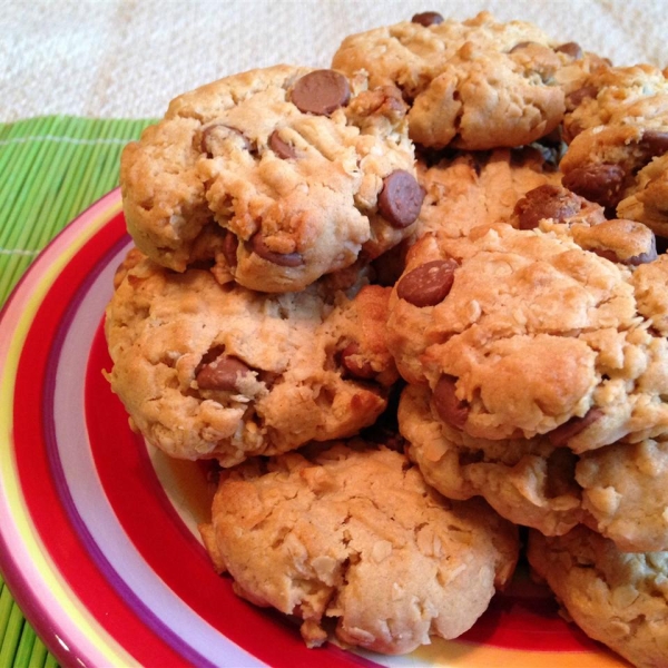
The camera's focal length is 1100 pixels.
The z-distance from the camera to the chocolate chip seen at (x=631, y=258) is 215 millimeters.
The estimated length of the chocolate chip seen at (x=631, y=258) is 13 millimeters.
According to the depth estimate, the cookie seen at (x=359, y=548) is 217 millimeters from the camera.
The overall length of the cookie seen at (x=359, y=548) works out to 60 millimeters.
